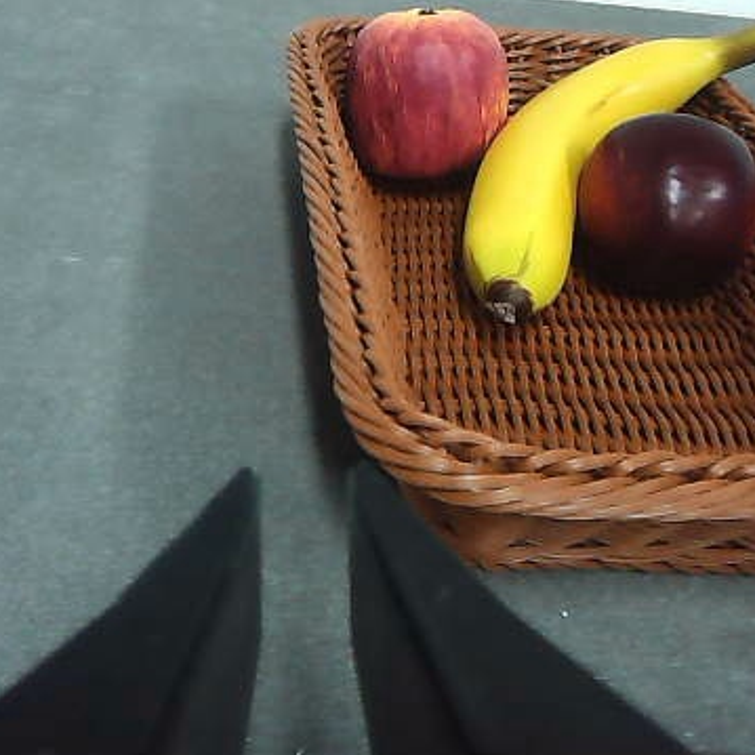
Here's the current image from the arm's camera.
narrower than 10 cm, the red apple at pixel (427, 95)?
yep
